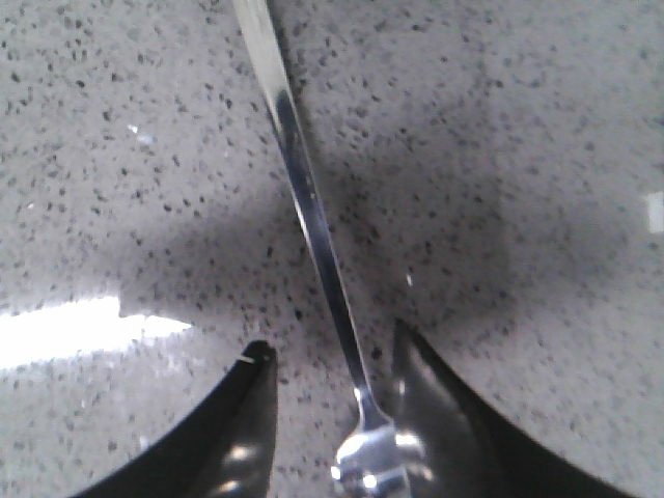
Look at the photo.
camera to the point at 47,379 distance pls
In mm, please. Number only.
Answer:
147
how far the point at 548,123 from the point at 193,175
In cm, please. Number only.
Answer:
10.4
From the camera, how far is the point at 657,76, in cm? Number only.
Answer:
15.4
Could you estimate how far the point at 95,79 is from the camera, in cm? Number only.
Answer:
13.6
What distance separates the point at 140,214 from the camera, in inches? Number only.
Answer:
5.6
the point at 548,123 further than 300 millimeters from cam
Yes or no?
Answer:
no
